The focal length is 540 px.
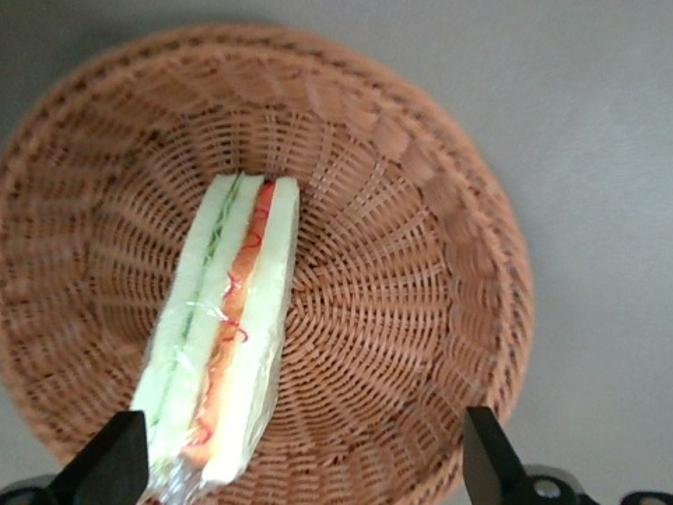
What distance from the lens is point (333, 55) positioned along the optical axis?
243 mm

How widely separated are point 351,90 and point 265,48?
0.144 ft

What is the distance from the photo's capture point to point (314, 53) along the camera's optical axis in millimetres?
244

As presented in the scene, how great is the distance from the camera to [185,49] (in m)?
0.252

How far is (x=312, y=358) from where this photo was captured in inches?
13.13

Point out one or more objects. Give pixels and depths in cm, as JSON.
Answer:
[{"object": "round wicker basket", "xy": [406, 241], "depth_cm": 30.4}, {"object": "sandwich", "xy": [221, 330], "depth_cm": 25.0}]

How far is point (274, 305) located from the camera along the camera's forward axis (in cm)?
25.9

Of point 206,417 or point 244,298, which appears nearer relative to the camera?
point 206,417

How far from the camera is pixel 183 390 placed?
23.8cm

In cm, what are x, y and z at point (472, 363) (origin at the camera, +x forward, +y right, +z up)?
(29.6, 7.5, -6.1)

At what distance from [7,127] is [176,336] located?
18.6cm

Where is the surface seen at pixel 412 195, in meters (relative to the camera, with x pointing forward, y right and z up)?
(0.299, 0.042, 0.032)

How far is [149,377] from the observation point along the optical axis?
243 mm

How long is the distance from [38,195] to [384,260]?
0.188 meters

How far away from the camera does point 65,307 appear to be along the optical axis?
336 millimetres

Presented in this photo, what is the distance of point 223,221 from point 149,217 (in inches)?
2.78

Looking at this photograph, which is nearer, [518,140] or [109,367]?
[518,140]
